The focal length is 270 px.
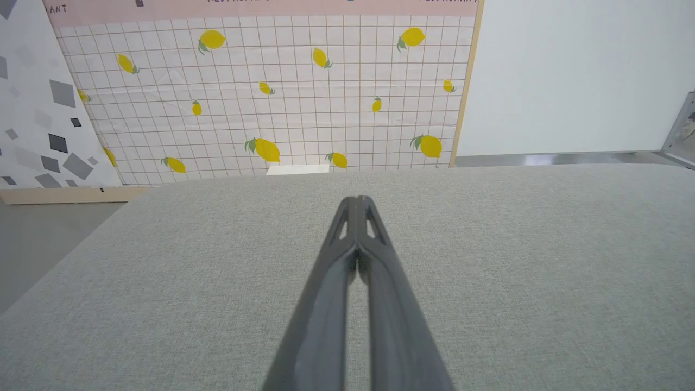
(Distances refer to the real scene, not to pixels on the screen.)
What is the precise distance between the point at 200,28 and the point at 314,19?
0.334m

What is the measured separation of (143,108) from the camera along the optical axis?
871 mm

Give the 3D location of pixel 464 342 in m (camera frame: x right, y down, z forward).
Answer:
(0.093, 0.122, 0.206)

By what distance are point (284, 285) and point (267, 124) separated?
75.9 cm

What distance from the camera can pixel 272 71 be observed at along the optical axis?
834mm

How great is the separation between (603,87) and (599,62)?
0.117 metres

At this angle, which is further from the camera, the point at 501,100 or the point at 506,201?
the point at 501,100

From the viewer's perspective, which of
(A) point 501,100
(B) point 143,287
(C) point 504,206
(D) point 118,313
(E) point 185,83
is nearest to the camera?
(D) point 118,313

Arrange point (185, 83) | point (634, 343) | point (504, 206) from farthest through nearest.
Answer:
1. point (185, 83)
2. point (504, 206)
3. point (634, 343)

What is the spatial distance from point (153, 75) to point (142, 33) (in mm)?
118

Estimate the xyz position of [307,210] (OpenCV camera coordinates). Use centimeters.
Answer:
(-5.2, 3.3, 36.2)

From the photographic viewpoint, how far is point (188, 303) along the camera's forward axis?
24.6cm

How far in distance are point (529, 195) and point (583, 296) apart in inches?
6.82

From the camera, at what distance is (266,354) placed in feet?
0.672

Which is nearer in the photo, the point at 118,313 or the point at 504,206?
the point at 118,313

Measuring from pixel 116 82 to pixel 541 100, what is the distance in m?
1.561

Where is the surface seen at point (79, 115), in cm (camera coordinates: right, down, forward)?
(-89.9, -23.9, 86.5)

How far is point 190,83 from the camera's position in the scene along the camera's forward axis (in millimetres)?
840

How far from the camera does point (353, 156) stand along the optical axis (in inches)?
39.14

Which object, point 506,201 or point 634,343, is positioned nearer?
point 634,343

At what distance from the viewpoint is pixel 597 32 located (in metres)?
0.965

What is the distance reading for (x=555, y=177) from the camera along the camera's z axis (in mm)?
428

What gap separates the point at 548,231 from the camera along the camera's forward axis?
1.007ft
